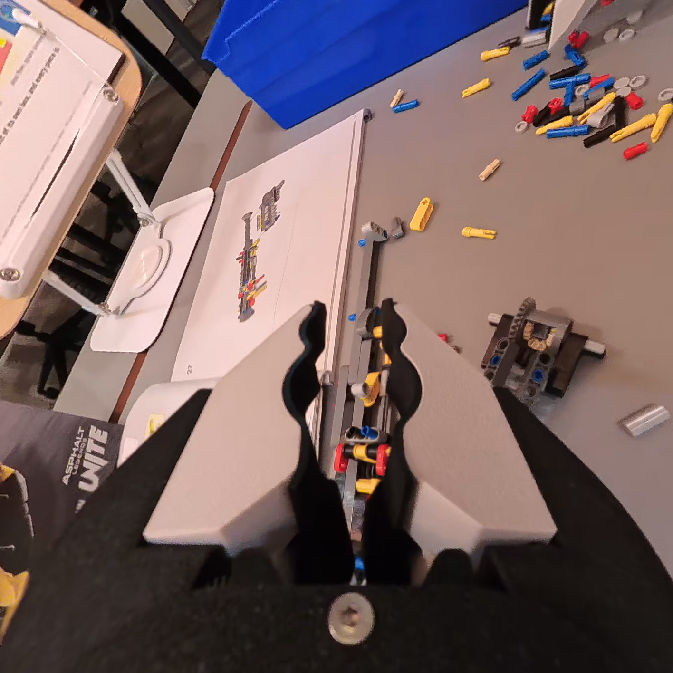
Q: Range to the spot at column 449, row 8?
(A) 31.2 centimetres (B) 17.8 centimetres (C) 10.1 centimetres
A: (A)
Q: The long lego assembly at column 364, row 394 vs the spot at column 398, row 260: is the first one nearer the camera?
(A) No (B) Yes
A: (B)
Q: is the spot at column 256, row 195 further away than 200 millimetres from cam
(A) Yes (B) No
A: (A)
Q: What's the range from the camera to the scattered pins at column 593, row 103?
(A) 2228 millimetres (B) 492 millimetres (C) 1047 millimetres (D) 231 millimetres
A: (D)
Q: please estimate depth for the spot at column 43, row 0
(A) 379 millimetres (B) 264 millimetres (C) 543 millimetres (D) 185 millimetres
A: (A)
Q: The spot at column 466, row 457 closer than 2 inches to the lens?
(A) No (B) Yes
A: (A)
